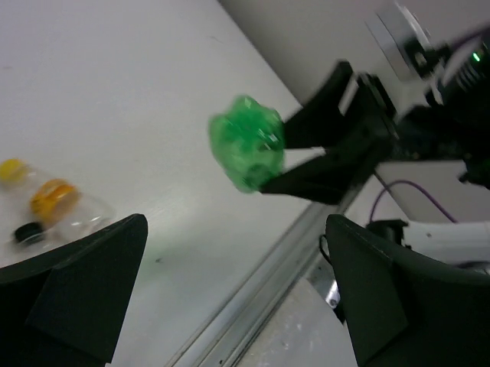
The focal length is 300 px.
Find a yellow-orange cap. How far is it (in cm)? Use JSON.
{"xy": [12, 172], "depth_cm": 36.6}
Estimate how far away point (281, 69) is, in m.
0.802
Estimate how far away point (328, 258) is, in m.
0.615
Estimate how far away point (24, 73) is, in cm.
45.0
